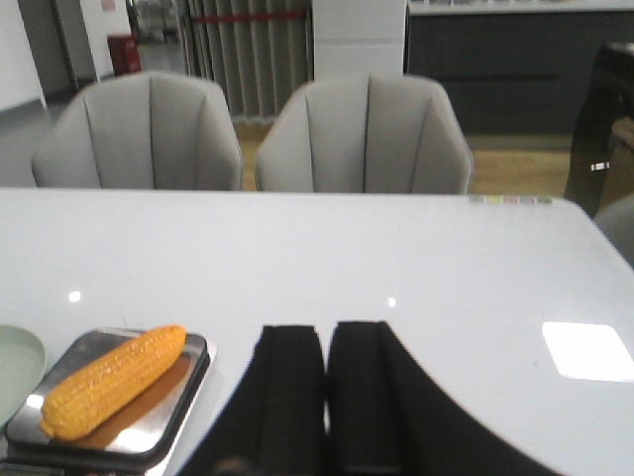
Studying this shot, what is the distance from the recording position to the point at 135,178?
122.9 cm

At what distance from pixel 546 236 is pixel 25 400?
26.76 inches

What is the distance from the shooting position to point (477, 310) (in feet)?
1.891

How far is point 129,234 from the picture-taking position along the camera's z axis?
781mm

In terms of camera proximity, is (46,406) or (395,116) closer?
(46,406)

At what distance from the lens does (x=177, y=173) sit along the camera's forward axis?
1.212 metres

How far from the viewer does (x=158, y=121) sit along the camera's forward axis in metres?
1.204

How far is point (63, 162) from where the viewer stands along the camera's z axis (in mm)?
1143

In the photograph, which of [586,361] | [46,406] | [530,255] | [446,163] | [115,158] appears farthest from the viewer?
[115,158]

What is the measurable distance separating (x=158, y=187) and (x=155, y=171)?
1.70 inches

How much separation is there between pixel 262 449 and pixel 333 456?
1.2cm

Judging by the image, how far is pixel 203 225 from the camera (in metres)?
0.801

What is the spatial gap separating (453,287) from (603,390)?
200mm

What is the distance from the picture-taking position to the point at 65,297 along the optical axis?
24.87 inches

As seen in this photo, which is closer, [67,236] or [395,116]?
[67,236]

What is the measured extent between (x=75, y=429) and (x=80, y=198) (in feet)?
2.090

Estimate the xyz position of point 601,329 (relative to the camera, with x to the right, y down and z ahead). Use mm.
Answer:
(316, 113, 540)

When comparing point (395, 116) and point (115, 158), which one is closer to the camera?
point (395, 116)

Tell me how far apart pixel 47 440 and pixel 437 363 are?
358 mm

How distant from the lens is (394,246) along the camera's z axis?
0.717m

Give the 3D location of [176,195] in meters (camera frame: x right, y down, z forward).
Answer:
(-0.257, -0.057, 0.914)

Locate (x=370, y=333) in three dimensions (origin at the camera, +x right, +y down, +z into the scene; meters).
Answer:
(0.013, 0.025, 0.116)

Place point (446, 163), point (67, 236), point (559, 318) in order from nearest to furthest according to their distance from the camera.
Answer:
point (559, 318)
point (67, 236)
point (446, 163)
